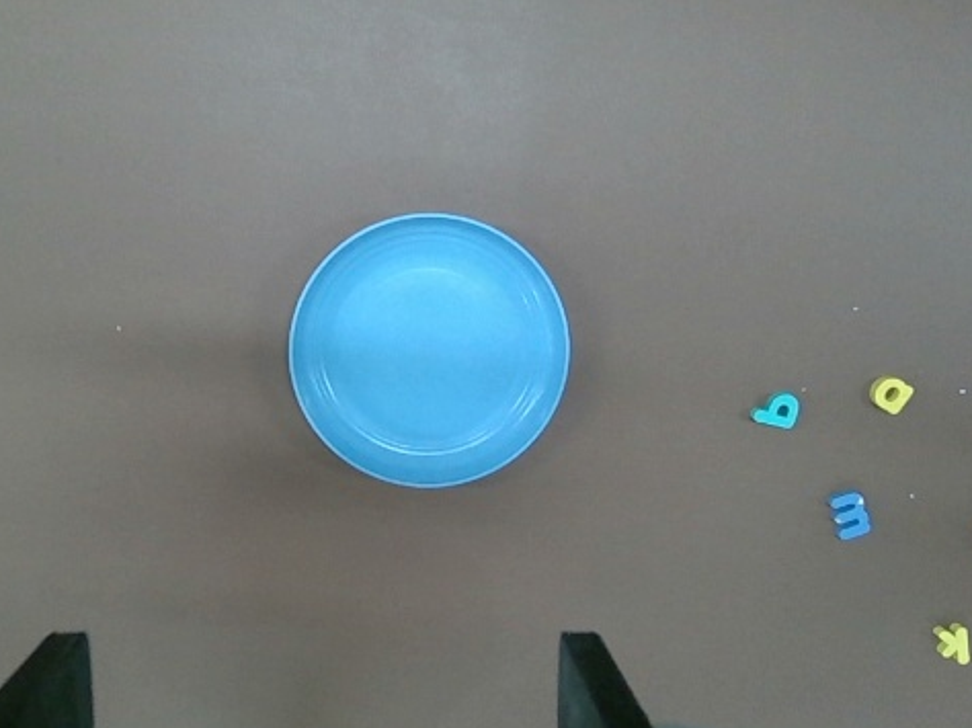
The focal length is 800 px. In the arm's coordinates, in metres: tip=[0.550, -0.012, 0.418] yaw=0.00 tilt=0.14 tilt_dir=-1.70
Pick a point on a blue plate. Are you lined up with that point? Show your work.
Blue plate: pixel (427, 335)
Going straight down, the gripper lands at: (373, 304)
Offset right in the picture ≈ 0.039 m
Offset up in the picture ≈ -0.023 m
Picture right, in the arm's axes = (cos(yaw), sin(yaw)) = (cos(0.00), sin(0.00)) = (1.000, 0.000)
Picture up, in the arm's axes = (-sin(yaw), cos(yaw)) = (0.000, 1.000)
Move = offset right · picture right + offset up · picture up = 0.039 · (1.000, 0.000) + (-0.023) · (0.000, 1.000) = (0.039, -0.023) m
Target = tip + move = (0.550, -0.012) + (0.039, -0.023) = (0.589, -0.035) m
Distance to move = √(0.039² + (-0.023)²) = 0.045 m
Lined up (within 0.02 m)? 0.045 ≥ 0.02, so no
